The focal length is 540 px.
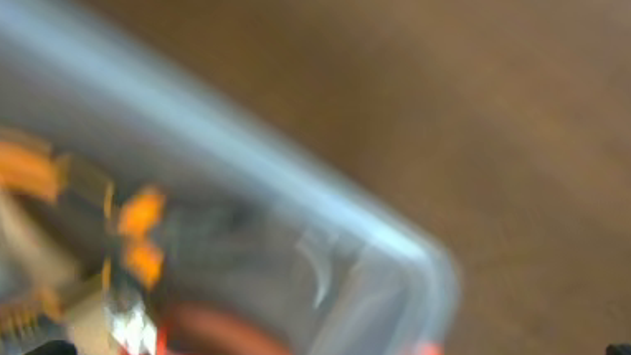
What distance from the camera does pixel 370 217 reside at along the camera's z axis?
28.3cm

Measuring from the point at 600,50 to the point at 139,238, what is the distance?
0.276 meters

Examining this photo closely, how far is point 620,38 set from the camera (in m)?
0.309

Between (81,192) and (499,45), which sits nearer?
(81,192)

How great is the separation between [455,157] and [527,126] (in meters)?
0.048

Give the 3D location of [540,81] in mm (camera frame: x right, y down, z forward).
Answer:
(129, -55, 300)

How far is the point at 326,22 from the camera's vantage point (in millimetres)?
277

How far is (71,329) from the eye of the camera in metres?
0.257

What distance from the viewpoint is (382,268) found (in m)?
0.284

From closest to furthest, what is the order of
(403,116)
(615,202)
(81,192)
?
(81,192) → (403,116) → (615,202)

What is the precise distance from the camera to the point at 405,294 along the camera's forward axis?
0.940 feet

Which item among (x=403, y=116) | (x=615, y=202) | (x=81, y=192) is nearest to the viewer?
(x=81, y=192)

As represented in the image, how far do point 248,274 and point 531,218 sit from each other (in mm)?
160

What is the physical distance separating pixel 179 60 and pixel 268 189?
3.03 inches

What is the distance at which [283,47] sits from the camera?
0.273m

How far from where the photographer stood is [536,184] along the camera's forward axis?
30.0 centimetres

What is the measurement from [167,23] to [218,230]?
0.104 meters

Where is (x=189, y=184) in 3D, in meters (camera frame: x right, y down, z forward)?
(-0.062, 0.003, 0.266)

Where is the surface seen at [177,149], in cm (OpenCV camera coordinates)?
(-6.7, -1.4, 26.5)

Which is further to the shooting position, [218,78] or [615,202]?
[615,202]

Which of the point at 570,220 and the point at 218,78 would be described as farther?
the point at 570,220

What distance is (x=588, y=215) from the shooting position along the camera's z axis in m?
0.306

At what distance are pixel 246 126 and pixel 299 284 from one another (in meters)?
0.085
